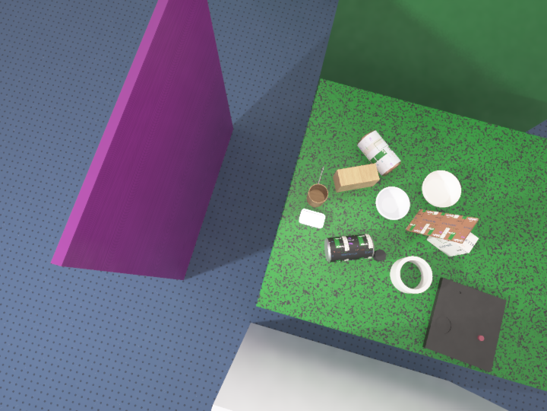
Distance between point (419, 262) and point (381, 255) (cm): 10.0
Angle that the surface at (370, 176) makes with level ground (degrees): 1
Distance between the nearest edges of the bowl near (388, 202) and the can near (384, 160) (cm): 3.4
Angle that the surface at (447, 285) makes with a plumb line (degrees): 90
